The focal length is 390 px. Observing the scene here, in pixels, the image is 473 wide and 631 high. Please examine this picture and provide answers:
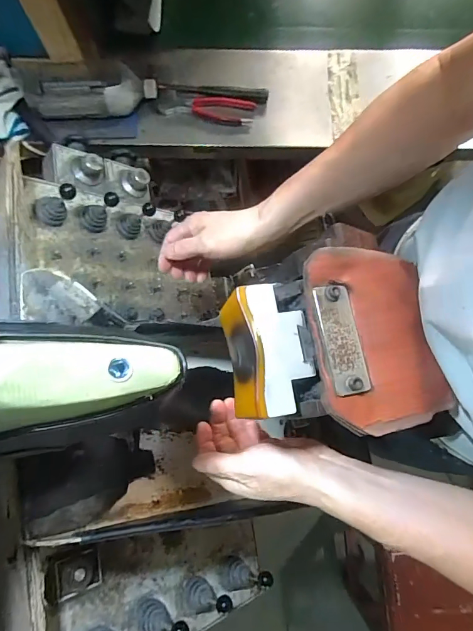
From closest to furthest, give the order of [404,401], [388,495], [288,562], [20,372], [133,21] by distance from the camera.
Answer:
[20,372]
[404,401]
[388,495]
[133,21]
[288,562]

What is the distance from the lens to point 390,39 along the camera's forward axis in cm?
89.7

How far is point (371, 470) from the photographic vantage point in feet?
1.166

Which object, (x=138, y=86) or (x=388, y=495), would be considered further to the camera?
(x=138, y=86)

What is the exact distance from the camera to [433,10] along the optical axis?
89.6 cm

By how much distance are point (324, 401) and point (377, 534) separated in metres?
0.133

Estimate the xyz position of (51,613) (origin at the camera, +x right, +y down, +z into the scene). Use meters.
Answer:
(-0.208, 0.334, 0.440)

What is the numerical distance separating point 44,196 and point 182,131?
12.17 inches

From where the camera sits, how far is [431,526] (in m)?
0.316

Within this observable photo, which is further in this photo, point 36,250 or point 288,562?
point 288,562

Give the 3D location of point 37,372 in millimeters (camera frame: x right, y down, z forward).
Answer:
(-102, 29, 201)

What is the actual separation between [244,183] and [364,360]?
886mm

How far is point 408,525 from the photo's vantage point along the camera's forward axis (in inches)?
12.61

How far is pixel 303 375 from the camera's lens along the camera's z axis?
0.295 meters

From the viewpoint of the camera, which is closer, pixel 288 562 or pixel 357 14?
pixel 357 14

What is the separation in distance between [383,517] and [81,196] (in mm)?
587

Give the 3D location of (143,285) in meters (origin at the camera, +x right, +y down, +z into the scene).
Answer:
(-0.152, -0.049, 0.644)

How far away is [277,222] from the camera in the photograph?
0.418m

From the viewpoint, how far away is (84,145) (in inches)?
26.31

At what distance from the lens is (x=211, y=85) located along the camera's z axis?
77.3 centimetres

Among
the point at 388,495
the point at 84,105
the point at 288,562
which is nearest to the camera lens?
the point at 388,495

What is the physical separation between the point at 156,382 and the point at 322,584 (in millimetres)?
1277

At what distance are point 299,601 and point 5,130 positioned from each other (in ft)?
4.650
